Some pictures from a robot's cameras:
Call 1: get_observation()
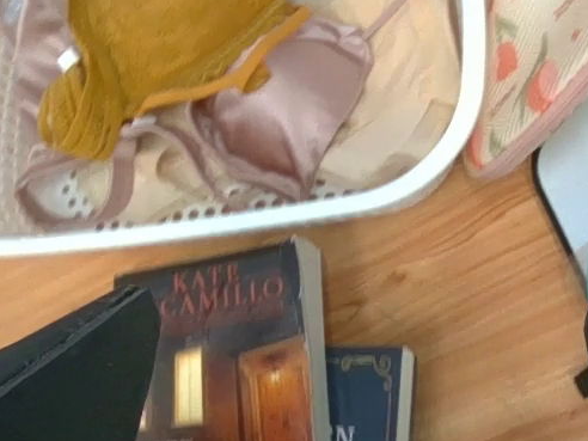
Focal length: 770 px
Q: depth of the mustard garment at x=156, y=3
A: Around 47.8 cm.
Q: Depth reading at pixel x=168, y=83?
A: Around 49.6 cm.
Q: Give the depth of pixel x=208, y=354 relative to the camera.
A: Around 44.4 cm.
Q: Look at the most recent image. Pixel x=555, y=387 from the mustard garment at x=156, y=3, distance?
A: Around 32.7 cm.
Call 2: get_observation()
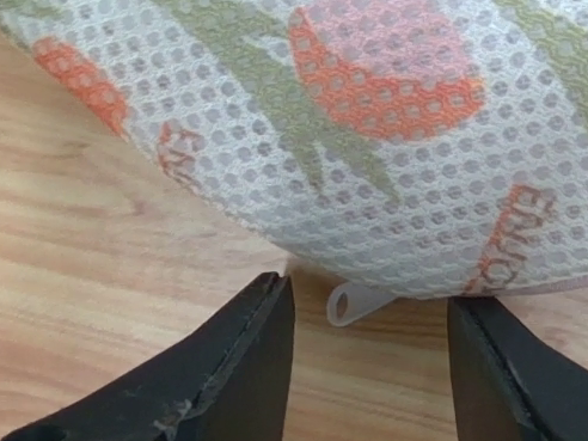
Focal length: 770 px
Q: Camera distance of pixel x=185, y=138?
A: Around 12.3 cm.
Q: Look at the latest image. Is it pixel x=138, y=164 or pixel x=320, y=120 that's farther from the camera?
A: Pixel x=138, y=164.
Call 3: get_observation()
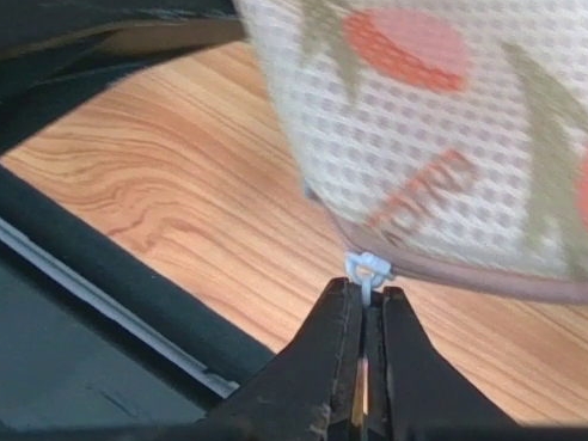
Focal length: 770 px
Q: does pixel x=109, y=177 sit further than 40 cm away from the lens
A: No.
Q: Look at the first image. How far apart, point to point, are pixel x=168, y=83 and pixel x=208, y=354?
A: Around 17.3 cm.
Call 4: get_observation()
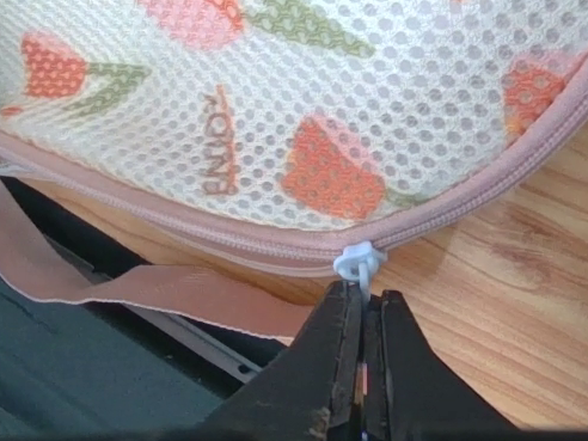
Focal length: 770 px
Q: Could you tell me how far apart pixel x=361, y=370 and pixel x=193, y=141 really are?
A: Around 7.8 cm.
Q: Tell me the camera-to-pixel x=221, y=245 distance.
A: Around 16.6 cm.
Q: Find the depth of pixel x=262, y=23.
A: Around 14.2 cm.
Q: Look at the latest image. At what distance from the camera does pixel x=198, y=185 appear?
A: Around 16.5 cm.
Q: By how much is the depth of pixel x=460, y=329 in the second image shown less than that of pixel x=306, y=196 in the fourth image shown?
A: 3.2 cm.
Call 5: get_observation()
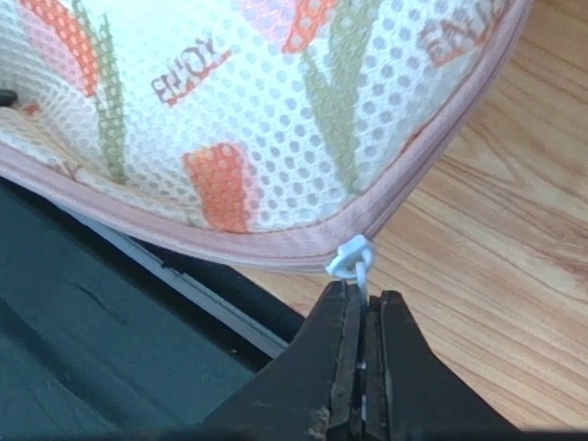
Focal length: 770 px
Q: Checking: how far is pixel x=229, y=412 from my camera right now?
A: Around 8.7 cm.
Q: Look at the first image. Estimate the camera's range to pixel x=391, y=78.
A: Around 47.0 cm.
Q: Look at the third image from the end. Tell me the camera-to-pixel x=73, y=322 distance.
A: Around 25.8 cm.
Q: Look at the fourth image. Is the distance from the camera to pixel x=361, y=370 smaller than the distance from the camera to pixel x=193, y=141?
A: Yes.
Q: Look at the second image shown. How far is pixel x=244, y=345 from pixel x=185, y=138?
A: Around 3.5 cm.
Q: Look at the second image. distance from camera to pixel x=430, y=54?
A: Around 11.0 cm.
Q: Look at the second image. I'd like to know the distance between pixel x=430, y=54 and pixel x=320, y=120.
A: Around 1.9 cm.
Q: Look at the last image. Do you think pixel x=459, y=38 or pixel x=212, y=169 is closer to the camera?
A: Pixel x=459, y=38.
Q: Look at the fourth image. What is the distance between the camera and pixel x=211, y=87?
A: Around 15.5 cm.
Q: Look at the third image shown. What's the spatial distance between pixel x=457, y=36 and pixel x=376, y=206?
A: Around 3.4 cm.
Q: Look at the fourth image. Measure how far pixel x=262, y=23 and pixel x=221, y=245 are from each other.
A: Around 4.9 cm.
